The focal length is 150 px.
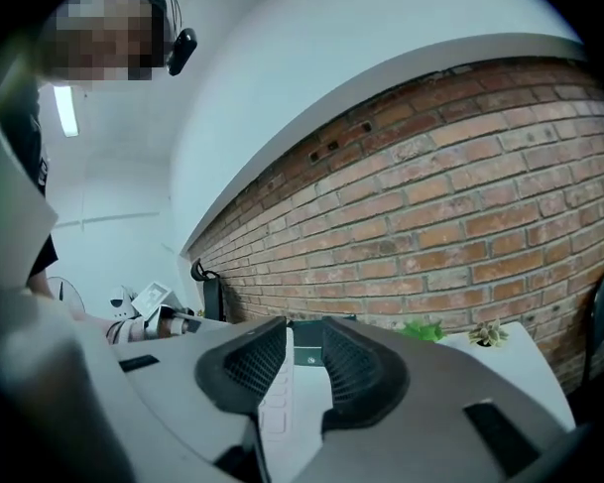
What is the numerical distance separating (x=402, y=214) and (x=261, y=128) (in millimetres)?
515

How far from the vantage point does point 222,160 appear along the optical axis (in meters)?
0.610

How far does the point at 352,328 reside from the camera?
85 millimetres

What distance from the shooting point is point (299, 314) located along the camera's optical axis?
25.08 inches

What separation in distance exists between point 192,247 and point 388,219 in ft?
7.061

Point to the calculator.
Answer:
(278,408)

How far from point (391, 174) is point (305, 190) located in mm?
291

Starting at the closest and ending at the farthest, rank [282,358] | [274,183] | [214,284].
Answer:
[282,358] → [274,183] → [214,284]

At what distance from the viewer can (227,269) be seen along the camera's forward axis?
1.056 metres

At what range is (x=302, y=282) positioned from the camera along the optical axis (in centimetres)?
59.6

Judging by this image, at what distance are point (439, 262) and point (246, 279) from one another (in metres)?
0.933

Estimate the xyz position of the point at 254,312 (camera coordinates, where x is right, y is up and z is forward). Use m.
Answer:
(-0.310, -0.461, 0.893)

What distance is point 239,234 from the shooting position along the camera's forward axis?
0.871 meters

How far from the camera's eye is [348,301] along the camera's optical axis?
0.476m

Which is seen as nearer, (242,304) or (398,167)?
(398,167)

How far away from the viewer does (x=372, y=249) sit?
0.412m

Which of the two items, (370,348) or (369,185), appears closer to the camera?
(370,348)

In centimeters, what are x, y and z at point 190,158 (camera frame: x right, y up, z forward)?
(-86.2, 64.4, 92.6)
